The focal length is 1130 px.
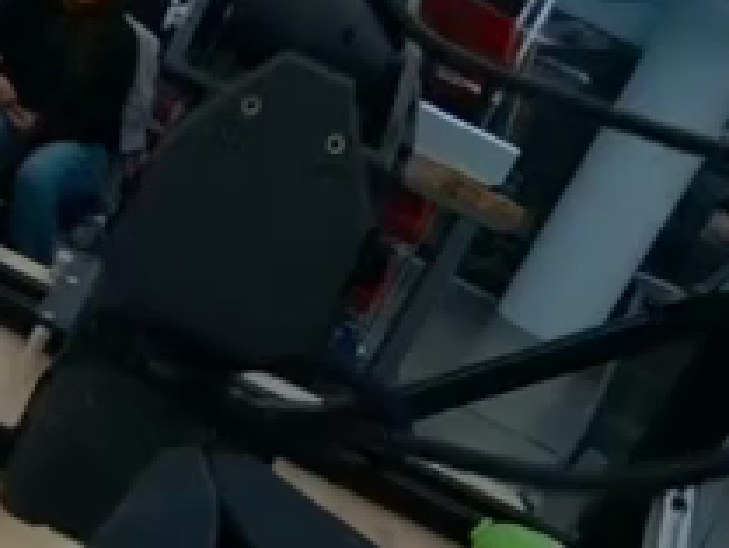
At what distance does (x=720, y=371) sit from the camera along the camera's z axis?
0.800 m

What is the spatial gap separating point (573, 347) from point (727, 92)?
452.3cm

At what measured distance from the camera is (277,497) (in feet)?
0.305

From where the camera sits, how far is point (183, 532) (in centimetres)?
8.5

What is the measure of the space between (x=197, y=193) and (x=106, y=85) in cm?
334.9

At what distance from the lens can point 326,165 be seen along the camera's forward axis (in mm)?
307

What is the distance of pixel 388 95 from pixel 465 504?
1.702ft

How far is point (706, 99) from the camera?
5043mm

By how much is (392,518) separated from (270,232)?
0.515m

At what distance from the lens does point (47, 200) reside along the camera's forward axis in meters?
3.291

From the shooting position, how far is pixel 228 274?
11.72 inches

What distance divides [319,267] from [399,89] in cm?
9.7

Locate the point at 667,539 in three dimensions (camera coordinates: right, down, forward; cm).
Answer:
(19.1, 17.3, 78.6)

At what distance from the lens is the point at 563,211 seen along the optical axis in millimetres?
5004

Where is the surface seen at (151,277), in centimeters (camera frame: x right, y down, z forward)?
(-5.6, 0.1, 29.2)

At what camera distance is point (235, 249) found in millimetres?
299

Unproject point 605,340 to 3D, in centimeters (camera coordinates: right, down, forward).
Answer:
(15.0, 4.4, 78.3)
